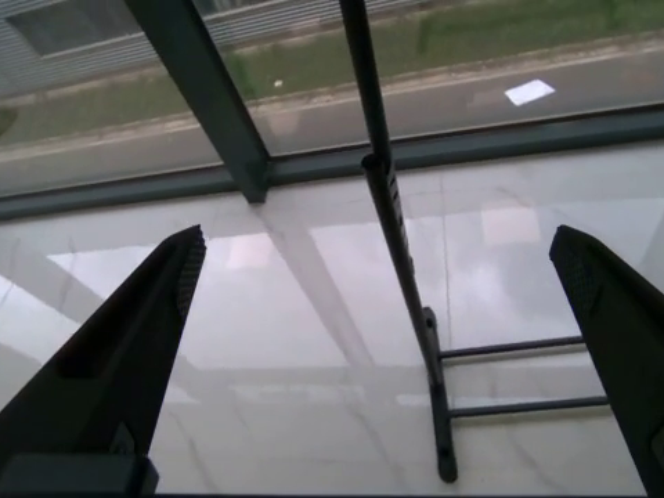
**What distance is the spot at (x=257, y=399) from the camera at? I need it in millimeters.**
About 1155 millimeters

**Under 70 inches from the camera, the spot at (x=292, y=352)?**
Yes

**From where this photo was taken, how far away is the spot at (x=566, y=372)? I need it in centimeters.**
About 101.3 centimeters

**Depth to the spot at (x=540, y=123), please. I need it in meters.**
About 1.334 meters

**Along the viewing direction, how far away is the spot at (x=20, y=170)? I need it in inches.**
About 68.2 inches

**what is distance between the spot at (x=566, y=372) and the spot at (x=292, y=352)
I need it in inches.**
About 26.4 inches

